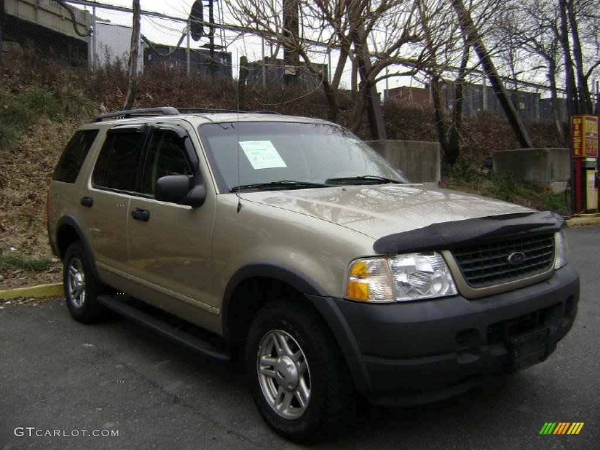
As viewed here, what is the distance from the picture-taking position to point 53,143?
10.7 m

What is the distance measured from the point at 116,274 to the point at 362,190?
2.21m

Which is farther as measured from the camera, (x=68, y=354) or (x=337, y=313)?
(x=68, y=354)

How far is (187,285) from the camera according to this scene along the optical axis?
3760mm

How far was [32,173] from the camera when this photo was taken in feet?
32.3

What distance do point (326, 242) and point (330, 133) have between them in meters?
1.95

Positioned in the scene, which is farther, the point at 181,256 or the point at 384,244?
the point at 181,256

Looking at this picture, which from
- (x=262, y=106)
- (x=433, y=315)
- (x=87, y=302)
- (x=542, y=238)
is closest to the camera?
(x=433, y=315)

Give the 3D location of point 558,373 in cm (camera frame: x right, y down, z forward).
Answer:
(184, 105, 399)

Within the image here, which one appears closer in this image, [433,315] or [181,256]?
[433,315]

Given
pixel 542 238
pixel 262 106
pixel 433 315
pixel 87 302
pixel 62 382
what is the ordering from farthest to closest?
pixel 262 106 > pixel 87 302 > pixel 62 382 > pixel 542 238 > pixel 433 315

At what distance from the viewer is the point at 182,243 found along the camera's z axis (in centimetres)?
377

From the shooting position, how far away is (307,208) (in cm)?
322

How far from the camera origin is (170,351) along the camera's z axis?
4602 mm

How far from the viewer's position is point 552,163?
15.4 meters

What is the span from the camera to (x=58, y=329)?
528cm

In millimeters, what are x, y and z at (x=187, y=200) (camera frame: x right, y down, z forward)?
(-728, -161, 3625)

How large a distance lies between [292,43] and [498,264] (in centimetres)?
614

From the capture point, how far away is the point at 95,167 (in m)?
5.15

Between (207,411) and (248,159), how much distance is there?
167cm

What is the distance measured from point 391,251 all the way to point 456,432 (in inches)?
49.1

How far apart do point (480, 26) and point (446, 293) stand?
7125 millimetres

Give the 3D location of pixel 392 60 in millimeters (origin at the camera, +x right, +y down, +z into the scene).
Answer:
(1399, -2501, 8516)
